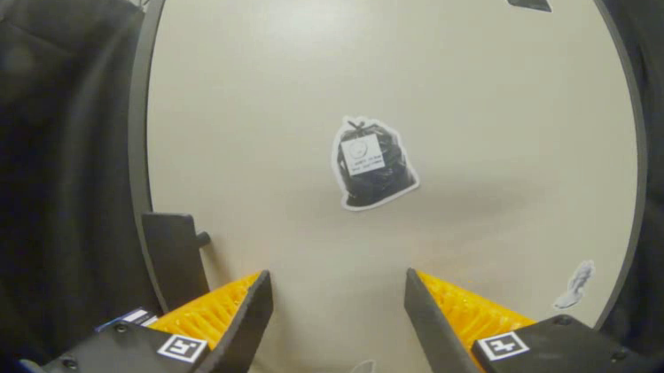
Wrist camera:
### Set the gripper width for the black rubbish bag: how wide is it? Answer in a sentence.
The width of the black rubbish bag is 3.4cm.

